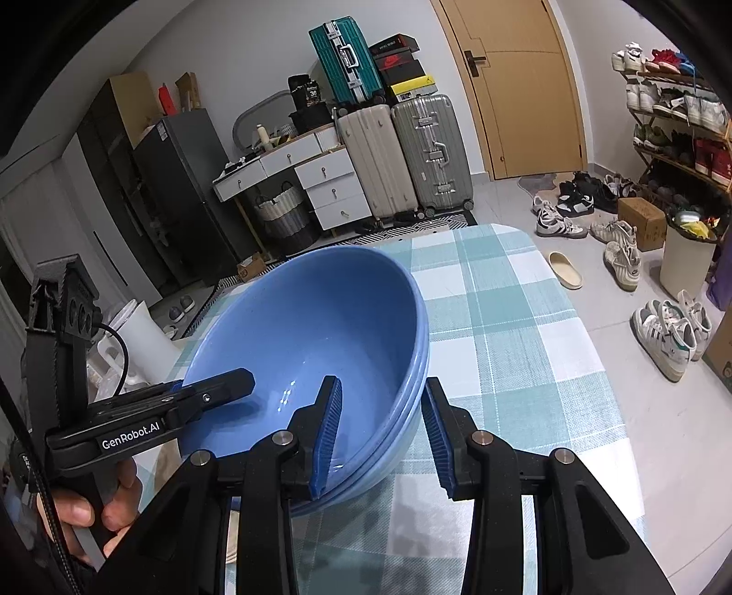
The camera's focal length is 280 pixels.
the point at (x=469, y=512) distance from viewpoint:
18.4 cm
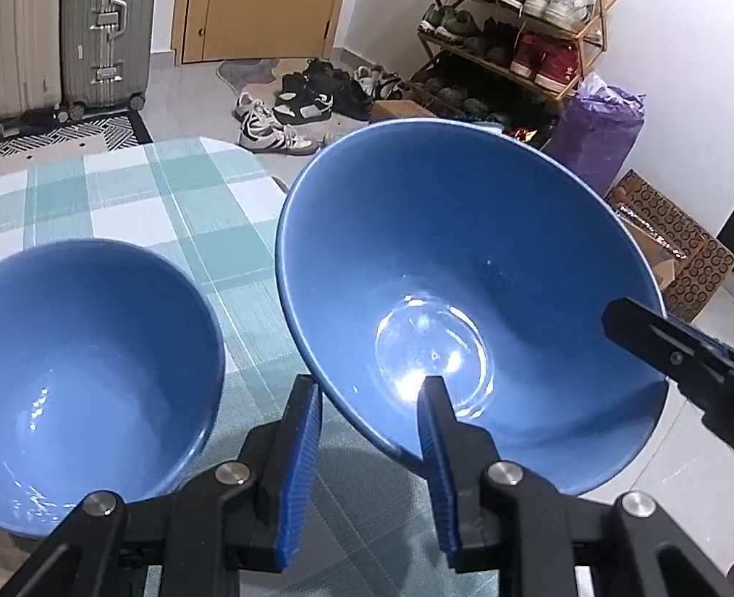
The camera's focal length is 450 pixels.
the point at (x=32, y=136) distance from viewpoint:
150.4 cm
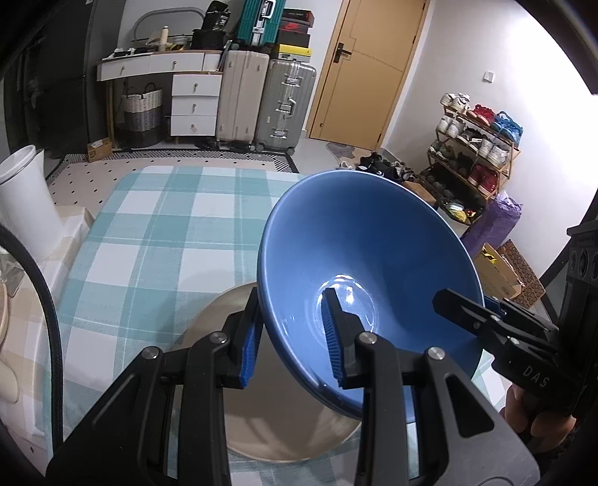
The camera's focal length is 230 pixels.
the point at (x=387, y=118) distance from viewpoint:
283.9 cm
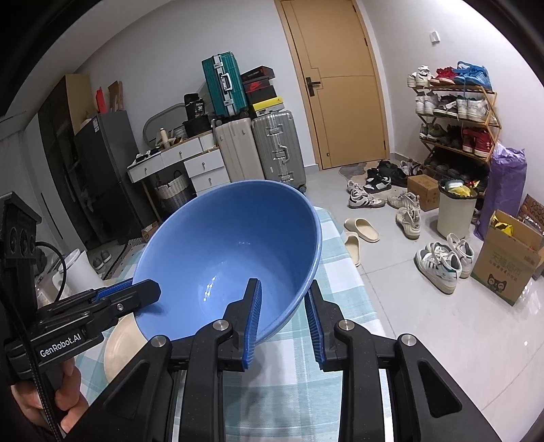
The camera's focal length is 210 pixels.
the point at (x=336, y=205) distance from viewpoint:
172.3 cm
